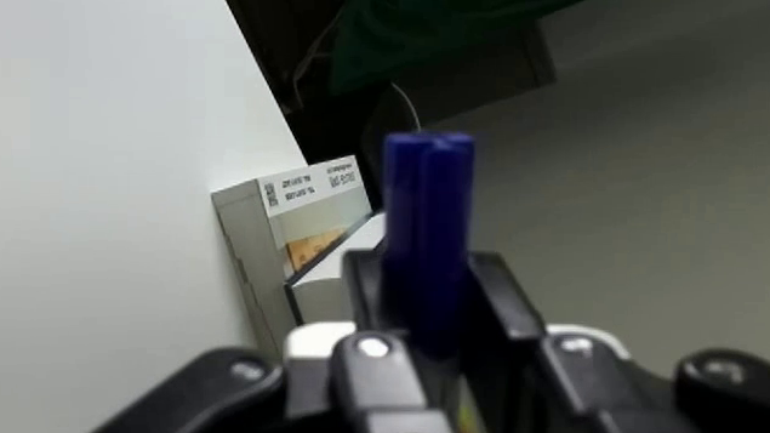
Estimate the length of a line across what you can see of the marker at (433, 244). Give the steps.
Real size ≈ 1.4 cm
Endpoints: (383, 244), (467, 245)
Apparent size = sqrt((467 - 383)^2 + (245 - 244)^2) = 84 px
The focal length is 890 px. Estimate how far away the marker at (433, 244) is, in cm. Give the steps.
Distance from the camera = focal length * real size / apparent size = 890 * 1.4 / 84 = 14.8 cm
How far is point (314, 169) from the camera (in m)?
0.65
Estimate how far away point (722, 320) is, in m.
2.13
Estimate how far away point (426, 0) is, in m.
2.24
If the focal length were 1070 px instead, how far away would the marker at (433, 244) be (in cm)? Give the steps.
Distance from the camera = focal length * real size / apparent size = 1070 * 1.4 / 84 = 17.8 cm
